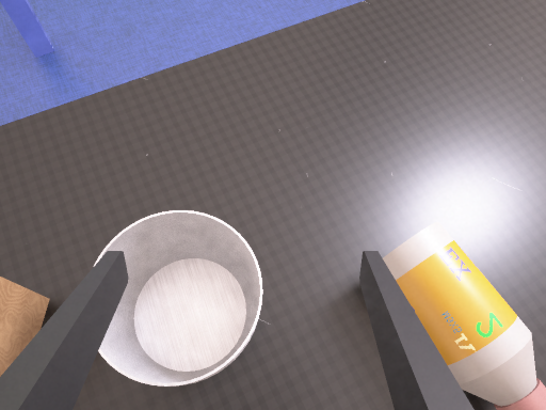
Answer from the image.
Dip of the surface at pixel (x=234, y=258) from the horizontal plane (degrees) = 81
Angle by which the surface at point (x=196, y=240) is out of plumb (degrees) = 8
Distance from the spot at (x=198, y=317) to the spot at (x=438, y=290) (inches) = 6.0
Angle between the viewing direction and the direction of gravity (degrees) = 24
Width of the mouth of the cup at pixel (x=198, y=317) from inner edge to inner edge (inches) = 3.5
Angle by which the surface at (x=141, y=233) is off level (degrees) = 88
